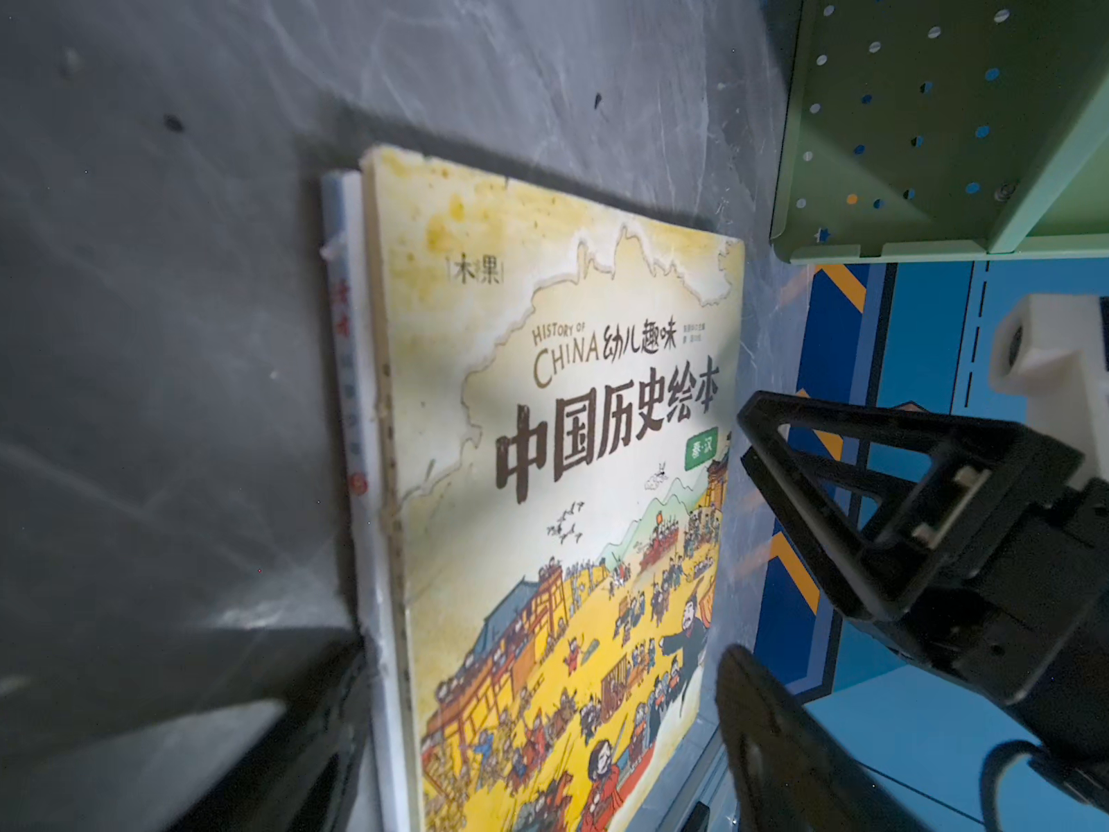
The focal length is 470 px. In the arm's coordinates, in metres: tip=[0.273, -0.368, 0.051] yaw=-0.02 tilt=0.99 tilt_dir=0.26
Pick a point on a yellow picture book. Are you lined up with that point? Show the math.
Yellow picture book: at (536, 316)
Where the gripper would land, going straight down: (454, 621)
Error right in the image ≈ 0.031 m
Error up in the image ≈ 0.065 m
Image right, in the arm's axes = (cos(yaw), sin(yaw)) = (cos(-0.02), sin(-0.02)) = (1.000, -0.020)
Image up, in the arm's axes = (-sin(yaw), cos(yaw)) = (0.020, 1.000)
Move = error right * image right + error up * image up = 0.031 * (1.000, -0.020) + 0.065 * (0.020, 1.000) = (0.032, 0.064) m
New position = tip + move = (0.273, -0.368) + (0.032, 0.064) = (0.305, -0.304) m
Distance to move = sqrt(0.032^2 + 0.064^2) = 0.072 m
Lined up (within 0.02 m)? 0.072 >= 0.02, so no
